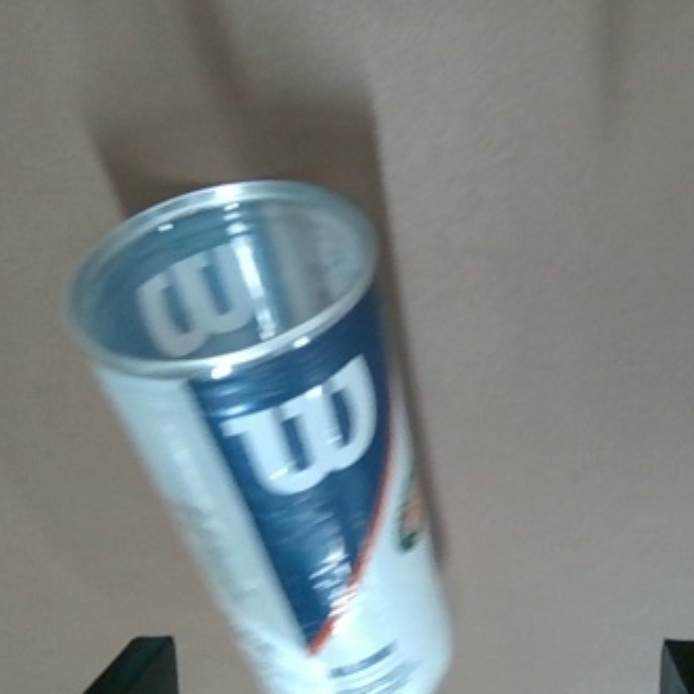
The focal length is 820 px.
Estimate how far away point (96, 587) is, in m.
0.34
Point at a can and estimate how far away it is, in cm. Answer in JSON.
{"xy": [223, 314], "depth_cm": 24.4}
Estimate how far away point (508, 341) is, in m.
0.27
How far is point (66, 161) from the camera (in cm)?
22.0
